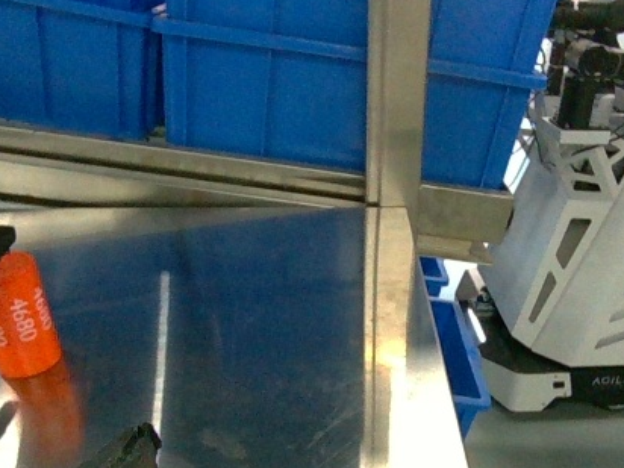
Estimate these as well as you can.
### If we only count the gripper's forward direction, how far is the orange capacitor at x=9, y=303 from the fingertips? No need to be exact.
11 in.

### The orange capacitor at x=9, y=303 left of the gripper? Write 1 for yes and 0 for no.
1

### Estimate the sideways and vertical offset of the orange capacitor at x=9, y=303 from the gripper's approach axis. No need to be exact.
Left 10 in, down 5 in.

